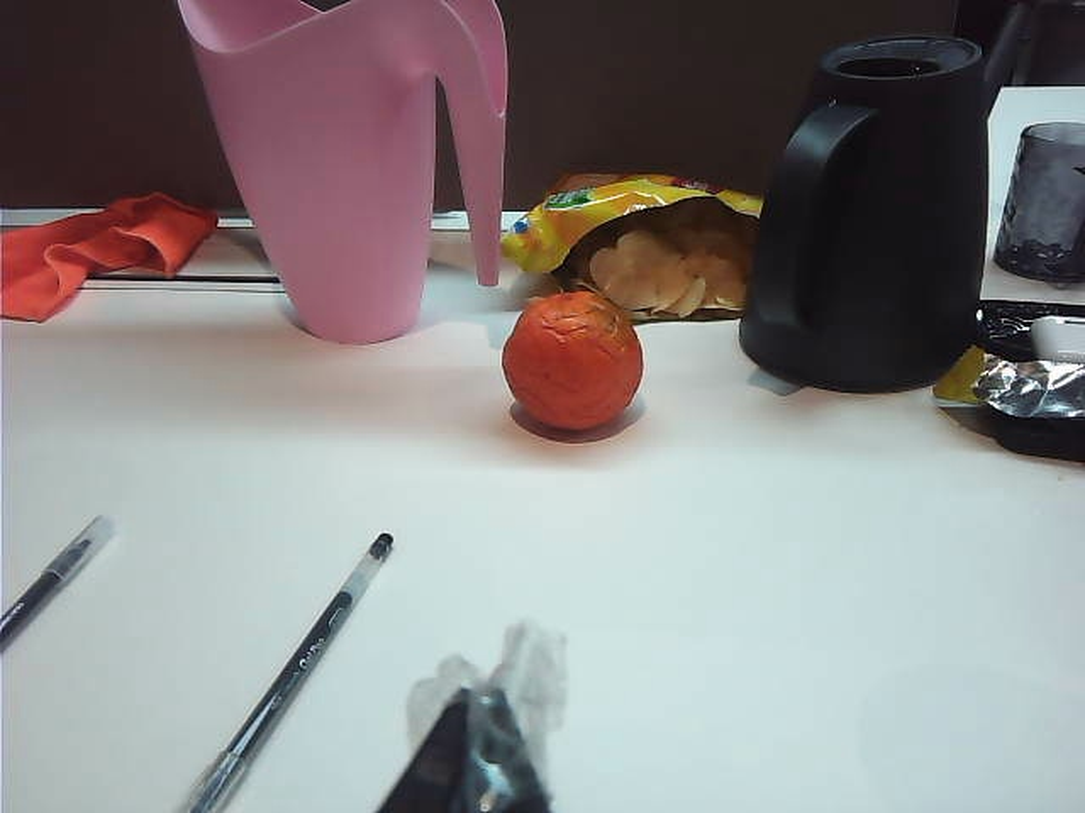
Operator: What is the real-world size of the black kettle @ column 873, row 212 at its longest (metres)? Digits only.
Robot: 0.196
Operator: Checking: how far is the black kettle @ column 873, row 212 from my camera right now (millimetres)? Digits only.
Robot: 395
